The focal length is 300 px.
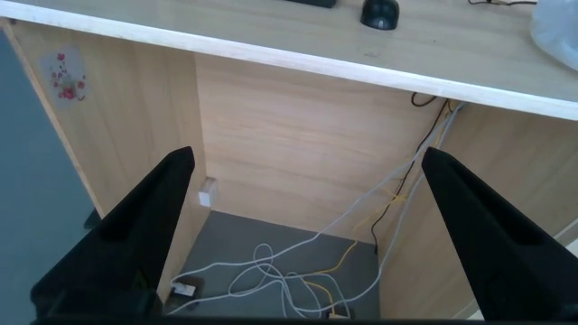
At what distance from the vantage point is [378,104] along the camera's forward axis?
0.846m

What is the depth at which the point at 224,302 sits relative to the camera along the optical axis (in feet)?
3.425

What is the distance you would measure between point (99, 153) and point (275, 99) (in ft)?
1.616

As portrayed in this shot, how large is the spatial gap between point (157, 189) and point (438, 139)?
2.938 feet

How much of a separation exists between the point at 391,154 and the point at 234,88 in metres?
0.530

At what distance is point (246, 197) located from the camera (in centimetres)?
116.7

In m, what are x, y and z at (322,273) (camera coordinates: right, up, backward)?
(0.124, -0.415, -1.128)

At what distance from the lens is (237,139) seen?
0.979m

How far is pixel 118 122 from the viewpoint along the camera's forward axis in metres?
0.546

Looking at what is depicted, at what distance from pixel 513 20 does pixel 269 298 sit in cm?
102.9

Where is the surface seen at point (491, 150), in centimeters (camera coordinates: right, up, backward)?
(43.4, 3.3, -63.3)

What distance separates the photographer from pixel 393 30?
0.389 metres

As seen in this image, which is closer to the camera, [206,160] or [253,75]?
[253,75]

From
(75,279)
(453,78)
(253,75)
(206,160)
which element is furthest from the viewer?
(206,160)

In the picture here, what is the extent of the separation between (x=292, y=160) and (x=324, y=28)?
679mm

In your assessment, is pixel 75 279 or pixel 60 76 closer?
pixel 75 279

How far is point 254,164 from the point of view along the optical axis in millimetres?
1048

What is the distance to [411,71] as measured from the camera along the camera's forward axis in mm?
282

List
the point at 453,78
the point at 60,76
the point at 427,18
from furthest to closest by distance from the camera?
the point at 427,18
the point at 60,76
the point at 453,78

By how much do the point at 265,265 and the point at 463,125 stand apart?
0.828 meters

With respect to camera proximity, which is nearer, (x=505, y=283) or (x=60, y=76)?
(x=505, y=283)

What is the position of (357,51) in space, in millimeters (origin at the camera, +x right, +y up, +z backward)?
(69, 118, -305)

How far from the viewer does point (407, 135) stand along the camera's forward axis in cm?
89.4
